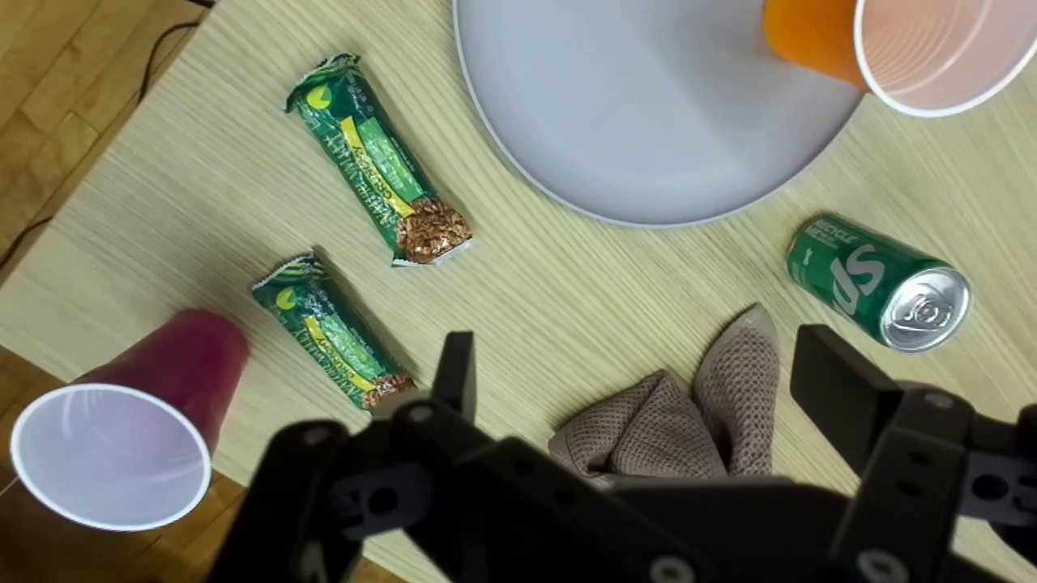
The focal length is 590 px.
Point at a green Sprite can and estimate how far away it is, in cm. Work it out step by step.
Location: (859, 271)
Edge pixels: (858, 326), (895, 239)
Span in the image = √((895 - 858)² + (326 - 239)²) = 95 px
Real span ≈ 5.6 cm
Distance from the camera = focal length × real span / span in the image = 590 × 5.6 / 95 = 34.8 cm
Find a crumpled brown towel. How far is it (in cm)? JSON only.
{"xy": [648, 430], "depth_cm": 42.7}
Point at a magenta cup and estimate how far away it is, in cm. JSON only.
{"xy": [195, 365], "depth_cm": 33.9}
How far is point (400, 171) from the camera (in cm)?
35.3
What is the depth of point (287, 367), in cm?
42.2
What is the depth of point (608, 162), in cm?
38.3
